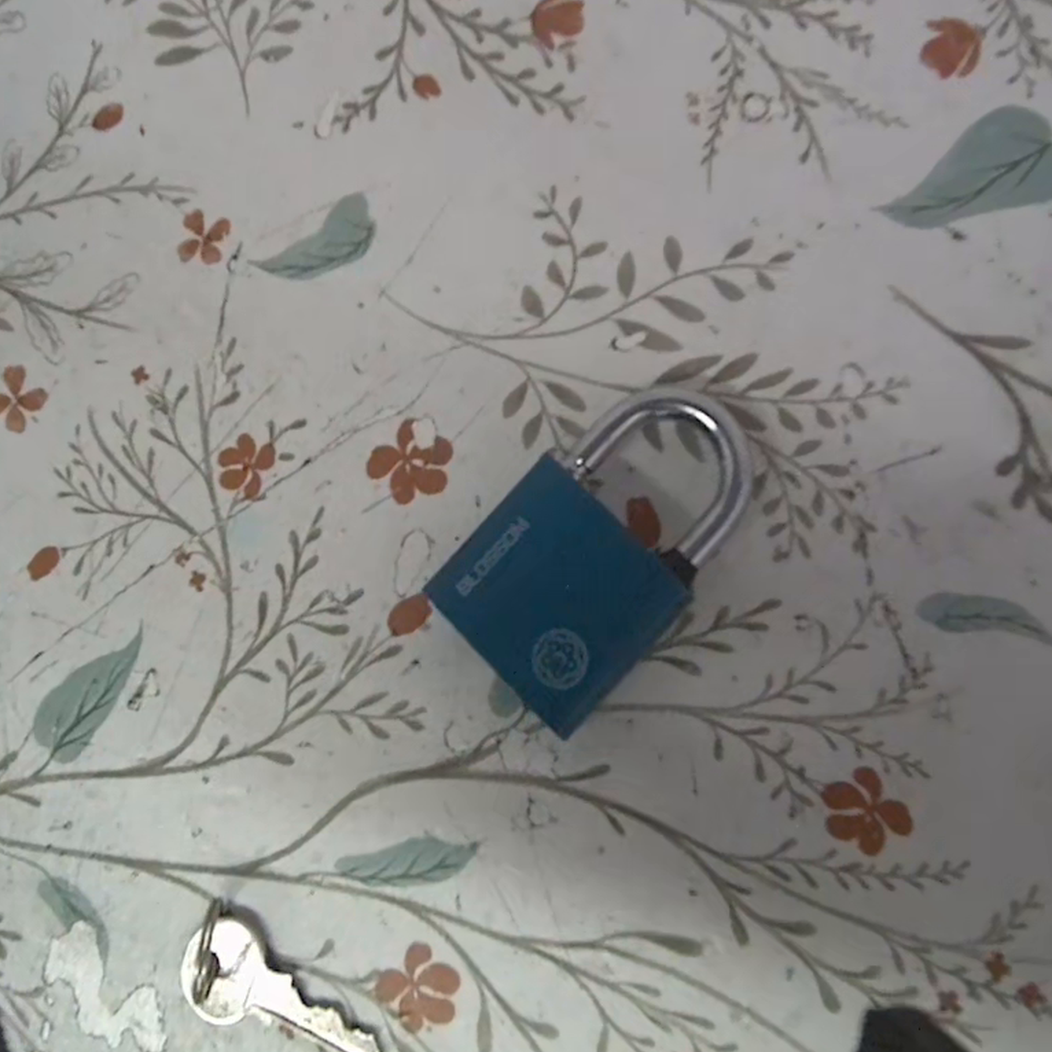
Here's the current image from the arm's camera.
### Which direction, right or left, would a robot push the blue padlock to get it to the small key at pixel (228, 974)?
left

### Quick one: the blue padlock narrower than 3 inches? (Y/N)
Y

